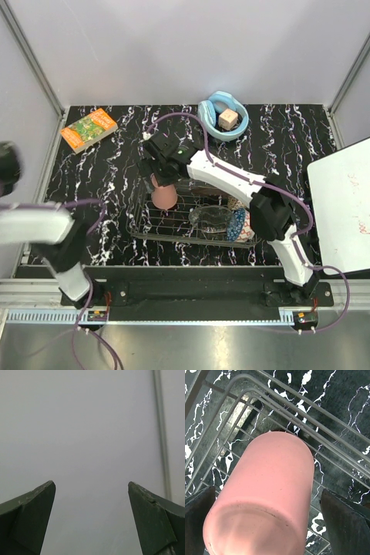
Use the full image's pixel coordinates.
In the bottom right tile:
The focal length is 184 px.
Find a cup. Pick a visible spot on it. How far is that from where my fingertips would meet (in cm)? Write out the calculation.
Where the fingertips would meet: at (266, 491), depth ~ 14.9 cm
Cup: at (266, 508), depth ~ 9.3 cm
Forward = object depth - fingertip depth = 9.3 - 14.9 = -5.6 cm
Right of the fingertips ~ 0.1 cm
Down from the fingertips ~ 0.1 cm
Straight-line distance = sqrt(forward**2 + right**2 + down**2) = sqrt((-5.6)**2 + 0.1**2 + 0.1**2) = 5.6 cm
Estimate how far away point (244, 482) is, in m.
0.11
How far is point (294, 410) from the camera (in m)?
0.22
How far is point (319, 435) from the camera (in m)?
0.23
